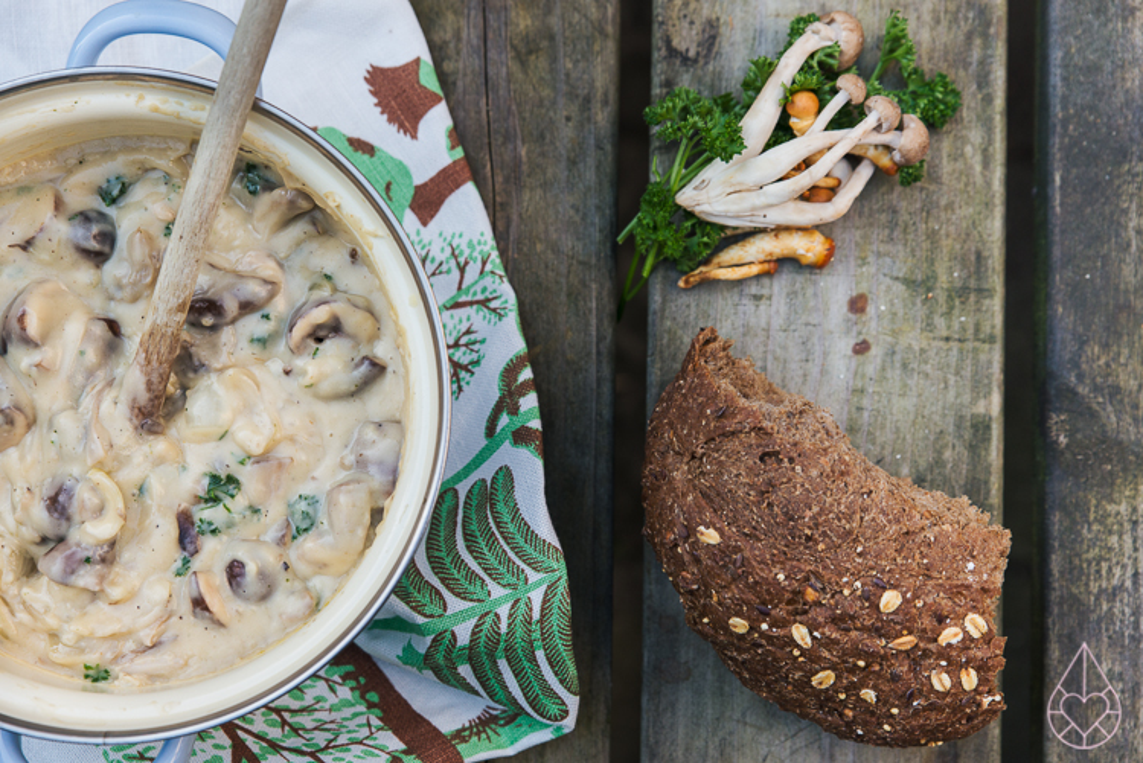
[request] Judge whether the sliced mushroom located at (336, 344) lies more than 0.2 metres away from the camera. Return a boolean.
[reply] True
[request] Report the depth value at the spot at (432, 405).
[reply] Roughly 0.370 metres
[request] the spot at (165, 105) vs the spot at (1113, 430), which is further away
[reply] The spot at (1113, 430)
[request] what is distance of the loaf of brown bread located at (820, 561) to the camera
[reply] Roughly 0.416 metres
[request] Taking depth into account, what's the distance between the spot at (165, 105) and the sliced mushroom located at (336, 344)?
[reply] Roughly 0.101 metres
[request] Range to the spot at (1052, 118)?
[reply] Roughly 0.486 metres
